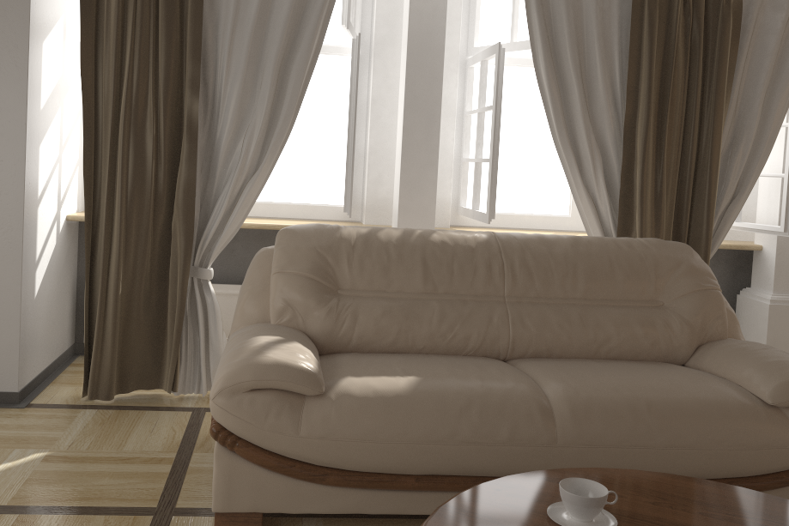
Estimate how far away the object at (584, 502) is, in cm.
168.8
